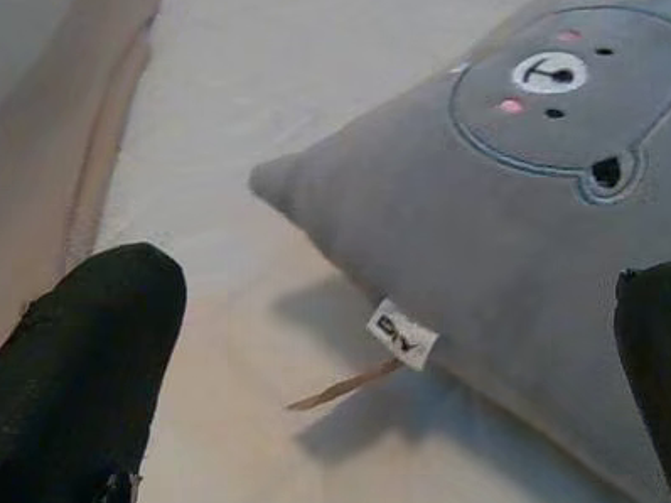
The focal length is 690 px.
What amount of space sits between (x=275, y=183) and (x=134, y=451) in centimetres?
19.9

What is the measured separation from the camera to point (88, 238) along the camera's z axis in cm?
41.5

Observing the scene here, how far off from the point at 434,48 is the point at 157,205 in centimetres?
24.9

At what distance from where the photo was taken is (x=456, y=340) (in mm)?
230

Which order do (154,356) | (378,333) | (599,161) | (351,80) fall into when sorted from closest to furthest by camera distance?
1. (154,356)
2. (599,161)
3. (378,333)
4. (351,80)

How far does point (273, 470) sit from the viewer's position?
28.6cm

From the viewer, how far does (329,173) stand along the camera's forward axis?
0.850 ft

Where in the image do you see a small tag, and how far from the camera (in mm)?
[398,333], 246 mm

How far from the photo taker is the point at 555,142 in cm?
21.0

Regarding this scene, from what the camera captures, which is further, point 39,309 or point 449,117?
point 449,117

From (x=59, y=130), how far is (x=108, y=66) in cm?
10.8

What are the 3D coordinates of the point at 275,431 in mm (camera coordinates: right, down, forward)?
(-26, 77, 299)

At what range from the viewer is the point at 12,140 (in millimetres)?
403

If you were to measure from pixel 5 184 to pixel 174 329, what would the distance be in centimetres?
32.9

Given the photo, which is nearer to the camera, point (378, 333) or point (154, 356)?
point (154, 356)

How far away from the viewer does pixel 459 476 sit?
271 mm

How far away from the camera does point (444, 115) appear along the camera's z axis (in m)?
0.235

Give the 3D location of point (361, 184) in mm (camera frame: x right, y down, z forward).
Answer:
(9, -23, 247)
